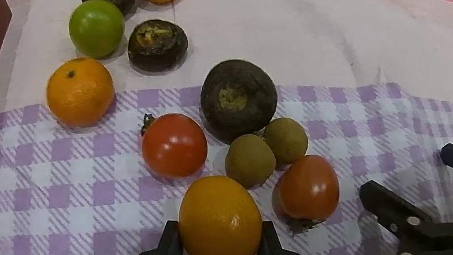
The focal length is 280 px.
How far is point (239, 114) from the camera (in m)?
0.14
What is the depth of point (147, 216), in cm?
13.3
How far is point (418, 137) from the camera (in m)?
0.17
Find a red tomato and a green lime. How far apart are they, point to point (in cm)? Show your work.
Red tomato: at (173, 142), depth ~ 12.2 cm
Green lime: at (96, 26), depth ~ 13.5 cm
Offset in the image plane ~ 8.6 cm
Depth offset = 13.5 - 12.2 = 1.3 cm
Straight-line distance = sqrt(offset in the image plane**2 + depth offset**2) = sqrt(8.6**2 + 1.3**2) = 8.7 cm
